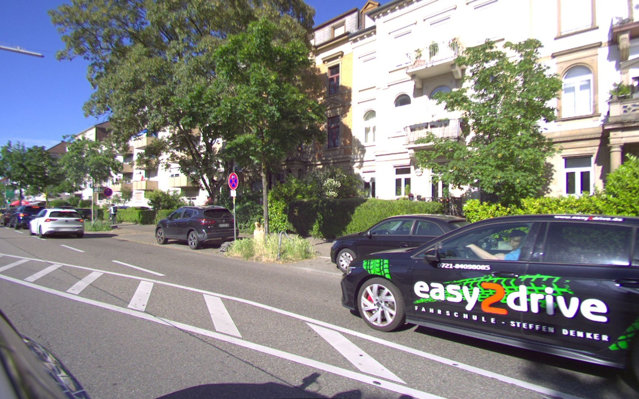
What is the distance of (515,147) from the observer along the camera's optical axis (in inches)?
409

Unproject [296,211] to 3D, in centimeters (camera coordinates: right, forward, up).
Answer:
(-86, 1532, -61)

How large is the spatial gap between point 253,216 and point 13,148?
4294 cm

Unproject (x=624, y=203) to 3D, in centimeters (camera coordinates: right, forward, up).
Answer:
(765, 819, -12)

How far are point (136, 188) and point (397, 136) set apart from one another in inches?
1466

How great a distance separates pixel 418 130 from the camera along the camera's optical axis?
16957mm

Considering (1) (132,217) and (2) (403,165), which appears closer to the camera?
(2) (403,165)

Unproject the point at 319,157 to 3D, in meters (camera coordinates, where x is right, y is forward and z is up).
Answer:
(0.37, 24.86, 2.97)

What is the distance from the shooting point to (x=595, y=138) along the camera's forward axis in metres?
14.4

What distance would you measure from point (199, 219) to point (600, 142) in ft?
55.7

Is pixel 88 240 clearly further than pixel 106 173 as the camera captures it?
No

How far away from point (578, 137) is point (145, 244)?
19.8 metres

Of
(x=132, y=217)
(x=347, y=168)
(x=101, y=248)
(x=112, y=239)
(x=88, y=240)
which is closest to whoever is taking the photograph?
(x=101, y=248)

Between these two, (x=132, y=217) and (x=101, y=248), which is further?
(x=132, y=217)

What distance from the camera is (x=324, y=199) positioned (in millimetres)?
14919

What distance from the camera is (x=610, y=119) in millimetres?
14061

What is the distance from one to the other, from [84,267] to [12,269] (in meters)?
1.64

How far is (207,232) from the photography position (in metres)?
12.1

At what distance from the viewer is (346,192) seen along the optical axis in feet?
66.7

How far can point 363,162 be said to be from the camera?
2223 centimetres

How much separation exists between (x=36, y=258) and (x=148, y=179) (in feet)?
128

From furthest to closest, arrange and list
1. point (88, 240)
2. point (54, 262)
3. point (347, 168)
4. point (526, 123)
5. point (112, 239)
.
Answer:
point (347, 168) → point (112, 239) → point (88, 240) → point (526, 123) → point (54, 262)

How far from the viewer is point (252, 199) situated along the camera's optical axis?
1900cm
